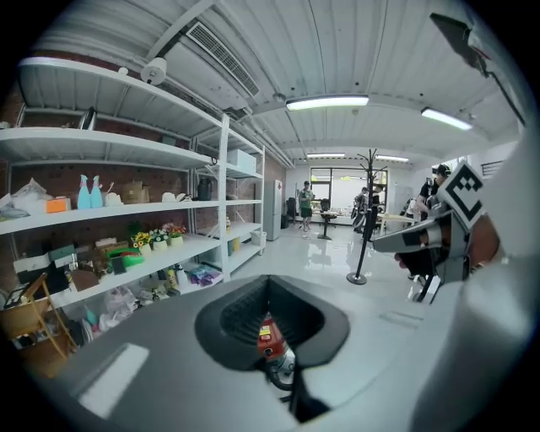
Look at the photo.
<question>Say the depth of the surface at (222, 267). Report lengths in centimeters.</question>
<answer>approximately 133.0 cm</answer>
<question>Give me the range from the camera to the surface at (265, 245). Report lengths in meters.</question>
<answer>approximately 2.406 m</answer>
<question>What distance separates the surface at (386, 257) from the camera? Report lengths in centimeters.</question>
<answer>approximately 197.2 cm</answer>
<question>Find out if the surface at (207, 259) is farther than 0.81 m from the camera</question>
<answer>yes</answer>
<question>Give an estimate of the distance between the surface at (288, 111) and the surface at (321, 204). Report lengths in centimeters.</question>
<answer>approximately 380.4 cm</answer>
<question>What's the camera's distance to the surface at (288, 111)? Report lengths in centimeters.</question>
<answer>approximately 215.3 cm</answer>
